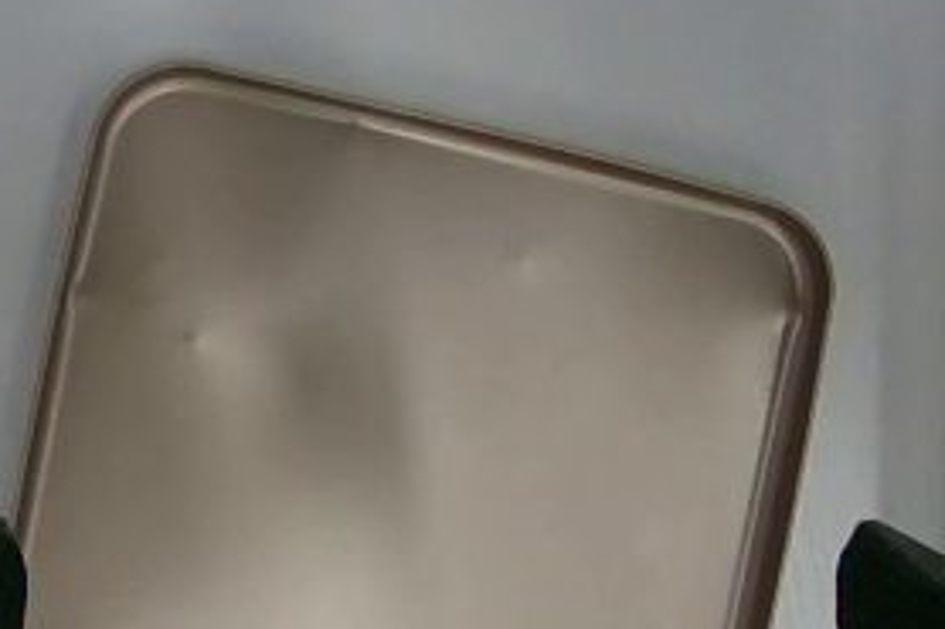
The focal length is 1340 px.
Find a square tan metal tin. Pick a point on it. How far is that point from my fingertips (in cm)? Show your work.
Where the fingertips would meet: pixel (428, 562), depth ≈ 14.9 cm
Square tan metal tin: pixel (413, 460), depth ≈ 32.8 cm
Forward = object depth - fingertip depth = 32.8 - 14.9 = 17.9 cm
Right of the fingertips ≈ -0.8 cm
Down from the fingertips ≈ -0.3 cm
Total distance = √(forward² + right² + down²) = √(17.9² + (-0.8)² + (-0.3)²) = 17.9 cm
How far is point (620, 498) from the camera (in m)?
0.340
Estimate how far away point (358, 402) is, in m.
0.324
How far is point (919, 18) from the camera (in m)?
0.351
